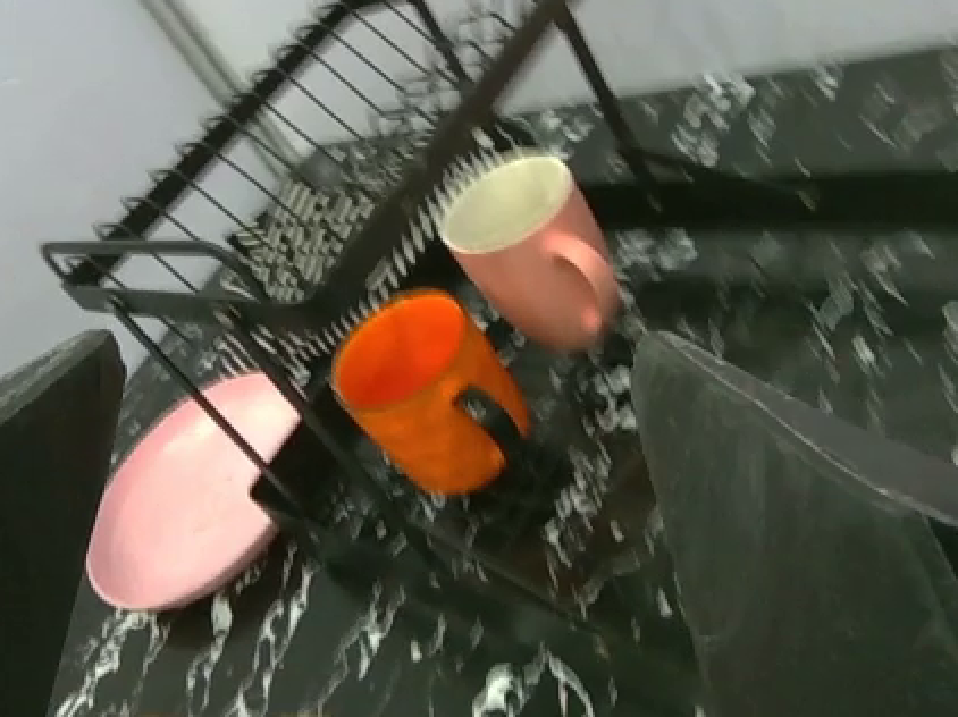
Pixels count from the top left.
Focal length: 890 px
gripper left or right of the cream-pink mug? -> left
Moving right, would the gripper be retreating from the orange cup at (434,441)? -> no
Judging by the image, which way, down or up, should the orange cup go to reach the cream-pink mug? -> up
